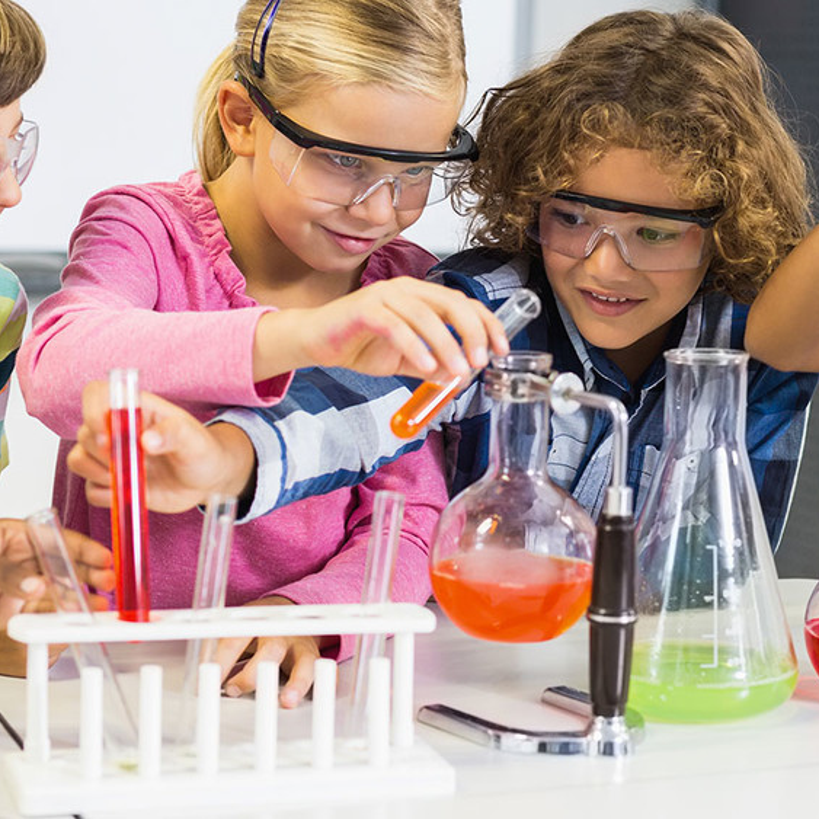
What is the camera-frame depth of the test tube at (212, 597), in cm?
108.9
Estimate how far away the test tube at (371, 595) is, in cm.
111.3
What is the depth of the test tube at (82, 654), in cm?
106.5
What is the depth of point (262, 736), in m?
1.051
